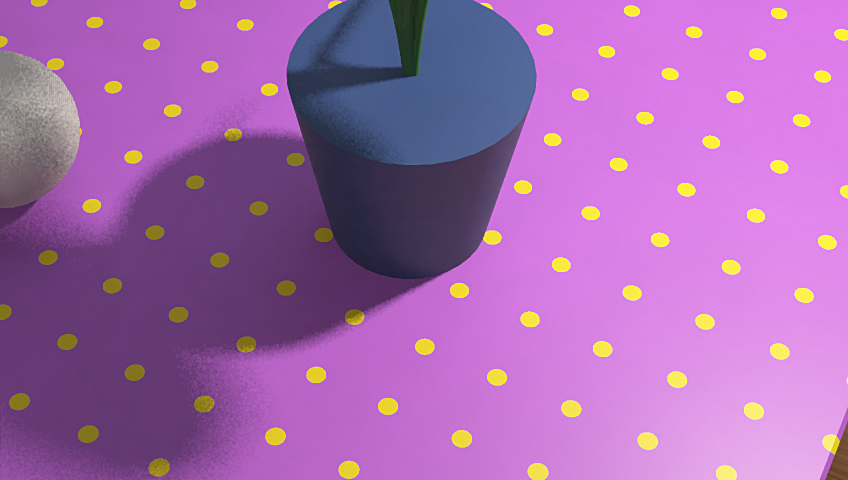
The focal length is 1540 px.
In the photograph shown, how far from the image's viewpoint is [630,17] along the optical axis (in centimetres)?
75.6

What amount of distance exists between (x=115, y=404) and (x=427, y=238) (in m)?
0.140

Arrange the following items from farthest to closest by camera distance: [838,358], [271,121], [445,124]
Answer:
[271,121]
[838,358]
[445,124]

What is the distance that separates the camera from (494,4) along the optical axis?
759 mm

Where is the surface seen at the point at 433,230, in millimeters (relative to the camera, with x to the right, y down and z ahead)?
(4, -4, 617)

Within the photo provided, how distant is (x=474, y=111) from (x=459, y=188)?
3.0 cm

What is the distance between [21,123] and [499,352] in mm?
215

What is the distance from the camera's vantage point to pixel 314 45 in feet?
2.008

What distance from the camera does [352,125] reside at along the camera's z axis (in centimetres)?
58.5

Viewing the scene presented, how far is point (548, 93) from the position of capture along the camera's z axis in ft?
2.367

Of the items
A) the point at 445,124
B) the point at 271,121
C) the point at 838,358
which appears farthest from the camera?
the point at 271,121

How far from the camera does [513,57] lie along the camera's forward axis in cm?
61.0

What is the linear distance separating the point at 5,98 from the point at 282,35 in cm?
16.1

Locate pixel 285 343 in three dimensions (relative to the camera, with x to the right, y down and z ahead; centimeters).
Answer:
(-5.6, 4.2, 62.8)

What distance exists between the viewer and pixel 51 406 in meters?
0.607

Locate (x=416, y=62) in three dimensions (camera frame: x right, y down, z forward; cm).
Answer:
(-0.3, -6.9, 59.6)

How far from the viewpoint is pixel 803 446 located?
60.2 cm

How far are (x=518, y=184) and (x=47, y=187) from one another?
20.3 centimetres

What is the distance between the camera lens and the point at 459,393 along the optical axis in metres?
0.615

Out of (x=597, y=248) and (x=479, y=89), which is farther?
(x=597, y=248)

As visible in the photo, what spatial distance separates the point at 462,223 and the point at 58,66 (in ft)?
0.744

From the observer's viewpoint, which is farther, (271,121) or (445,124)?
(271,121)
